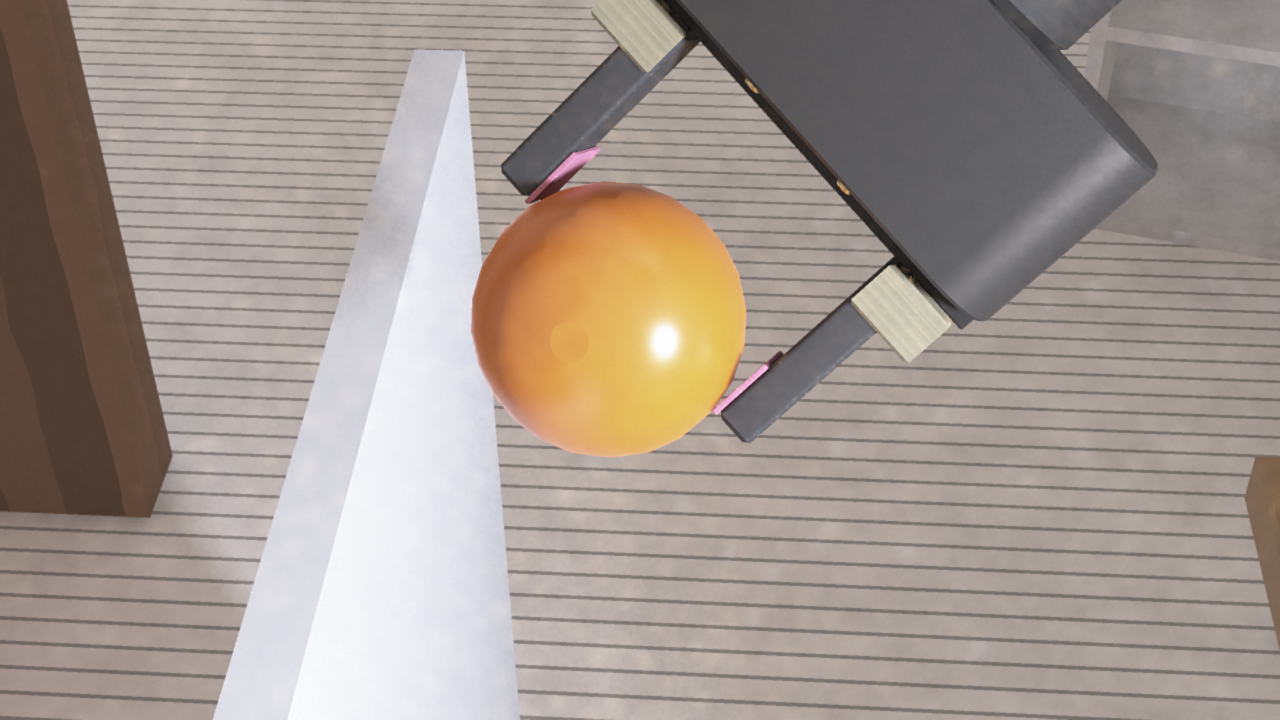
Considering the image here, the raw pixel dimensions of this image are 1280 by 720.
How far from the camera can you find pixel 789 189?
2.083m

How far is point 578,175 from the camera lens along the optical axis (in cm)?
210.8

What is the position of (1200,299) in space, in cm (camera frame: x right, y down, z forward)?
(55.5, -6.0, 193.3)

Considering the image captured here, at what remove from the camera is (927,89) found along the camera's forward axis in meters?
0.465

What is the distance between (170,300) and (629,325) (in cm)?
154.4

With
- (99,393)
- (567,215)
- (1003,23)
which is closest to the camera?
(1003,23)

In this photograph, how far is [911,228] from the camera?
473 millimetres

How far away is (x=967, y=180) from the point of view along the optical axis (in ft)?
1.532

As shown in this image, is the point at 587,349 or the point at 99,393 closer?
the point at 587,349

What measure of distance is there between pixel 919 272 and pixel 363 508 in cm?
20.9

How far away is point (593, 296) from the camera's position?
0.484 m

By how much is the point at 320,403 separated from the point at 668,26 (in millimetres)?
193

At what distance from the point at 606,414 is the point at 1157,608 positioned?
123.0 cm

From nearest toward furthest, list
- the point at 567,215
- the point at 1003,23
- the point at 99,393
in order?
the point at 1003,23
the point at 567,215
the point at 99,393

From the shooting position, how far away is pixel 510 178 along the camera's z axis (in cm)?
51.3

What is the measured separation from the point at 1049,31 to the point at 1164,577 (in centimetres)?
126.7

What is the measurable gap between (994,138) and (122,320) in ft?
4.160

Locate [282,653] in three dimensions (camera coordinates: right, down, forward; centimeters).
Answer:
(-9.9, 8.1, 54.0)

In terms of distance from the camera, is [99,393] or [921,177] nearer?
[921,177]

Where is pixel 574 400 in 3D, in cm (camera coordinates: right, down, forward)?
(-1.6, 1.0, 49.1)

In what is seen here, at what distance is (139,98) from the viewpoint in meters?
2.235

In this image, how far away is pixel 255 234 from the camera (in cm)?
203.5
